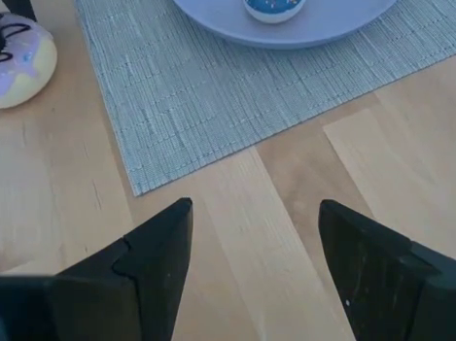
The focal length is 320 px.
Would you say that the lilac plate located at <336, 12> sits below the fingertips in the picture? no
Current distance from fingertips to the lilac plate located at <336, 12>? approx. 21.0 cm
